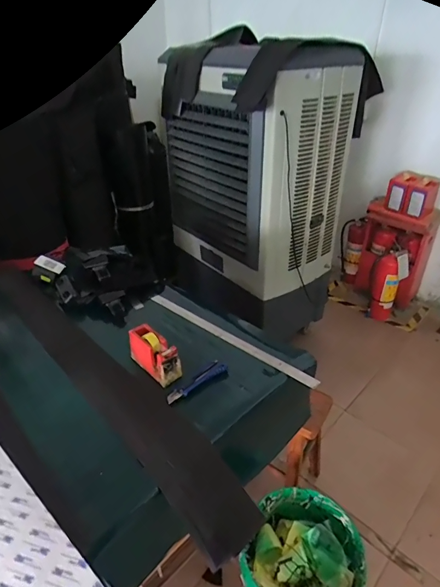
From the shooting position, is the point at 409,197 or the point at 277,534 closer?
the point at 277,534

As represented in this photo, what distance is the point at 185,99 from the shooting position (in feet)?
5.394

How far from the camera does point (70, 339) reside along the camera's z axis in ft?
2.931

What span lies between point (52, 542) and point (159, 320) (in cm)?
62.1

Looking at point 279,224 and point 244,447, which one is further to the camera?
point 279,224

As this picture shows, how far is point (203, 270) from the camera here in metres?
2.006

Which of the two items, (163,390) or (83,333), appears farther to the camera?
(83,333)

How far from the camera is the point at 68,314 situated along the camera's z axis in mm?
1140

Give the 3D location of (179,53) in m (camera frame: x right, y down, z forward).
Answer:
(-0.169, -0.993, 1.595)

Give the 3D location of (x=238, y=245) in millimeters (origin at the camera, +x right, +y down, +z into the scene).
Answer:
(79, -209, 1661)

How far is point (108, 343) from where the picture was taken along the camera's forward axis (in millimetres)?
985

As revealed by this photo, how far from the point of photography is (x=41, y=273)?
3.858 ft

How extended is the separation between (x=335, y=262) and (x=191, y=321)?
1.804m

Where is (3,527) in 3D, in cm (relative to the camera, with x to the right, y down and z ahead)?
(-25.9, 27.9, 46.0)

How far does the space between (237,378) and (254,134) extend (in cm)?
91.9

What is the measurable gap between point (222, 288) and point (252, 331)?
0.893 metres

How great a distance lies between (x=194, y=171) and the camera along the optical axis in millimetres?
1743

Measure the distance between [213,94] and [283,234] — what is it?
0.616 m

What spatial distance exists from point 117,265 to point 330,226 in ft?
3.404

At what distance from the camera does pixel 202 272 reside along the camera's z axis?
2.024 meters

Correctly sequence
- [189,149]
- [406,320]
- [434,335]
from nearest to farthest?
[189,149] < [434,335] < [406,320]

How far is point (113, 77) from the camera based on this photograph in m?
1.954

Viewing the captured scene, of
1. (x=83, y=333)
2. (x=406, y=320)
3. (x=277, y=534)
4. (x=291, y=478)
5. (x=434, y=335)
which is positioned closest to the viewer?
(x=83, y=333)
